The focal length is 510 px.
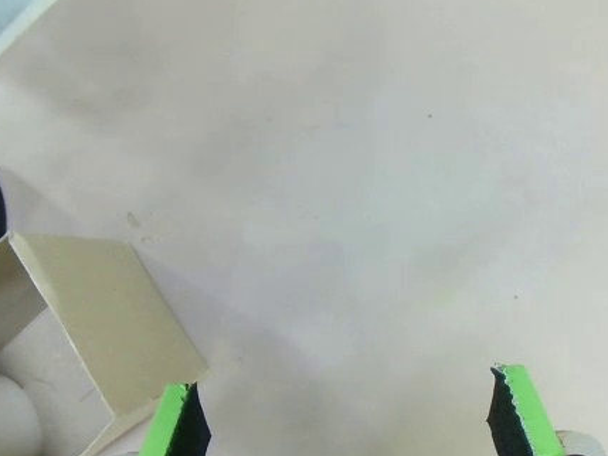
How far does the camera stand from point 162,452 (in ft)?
0.347

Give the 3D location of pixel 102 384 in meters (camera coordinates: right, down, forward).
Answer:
(-0.073, 0.055, 0.168)

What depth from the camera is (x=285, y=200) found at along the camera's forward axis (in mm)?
251

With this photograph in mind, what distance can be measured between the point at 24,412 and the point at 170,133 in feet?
0.609

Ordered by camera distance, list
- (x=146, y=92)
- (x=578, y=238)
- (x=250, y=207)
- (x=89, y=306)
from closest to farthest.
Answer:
(x=89, y=306) → (x=578, y=238) → (x=250, y=207) → (x=146, y=92)

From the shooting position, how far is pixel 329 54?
0.256m

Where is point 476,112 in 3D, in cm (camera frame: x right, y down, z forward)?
(8.3, -5.7, 23.7)

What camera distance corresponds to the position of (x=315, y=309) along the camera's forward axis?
24.2cm

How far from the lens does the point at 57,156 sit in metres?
0.284

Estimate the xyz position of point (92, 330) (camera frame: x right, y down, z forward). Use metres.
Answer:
(-0.082, 0.039, 0.185)

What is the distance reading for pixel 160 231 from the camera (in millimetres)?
263

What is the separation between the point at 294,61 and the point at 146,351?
0.160 m

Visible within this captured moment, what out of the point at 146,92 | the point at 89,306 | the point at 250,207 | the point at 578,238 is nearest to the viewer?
the point at 89,306

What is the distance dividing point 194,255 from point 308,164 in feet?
0.240

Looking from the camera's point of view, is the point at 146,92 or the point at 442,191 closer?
the point at 442,191

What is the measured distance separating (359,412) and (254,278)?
8.3cm

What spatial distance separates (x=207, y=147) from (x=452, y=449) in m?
0.194

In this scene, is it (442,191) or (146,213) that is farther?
(146,213)

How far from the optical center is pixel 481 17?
0.242 m

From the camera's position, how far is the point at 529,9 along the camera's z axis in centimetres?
23.7

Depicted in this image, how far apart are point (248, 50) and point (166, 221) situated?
10.1 cm

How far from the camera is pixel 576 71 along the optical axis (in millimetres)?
229

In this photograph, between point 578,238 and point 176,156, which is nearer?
point 578,238
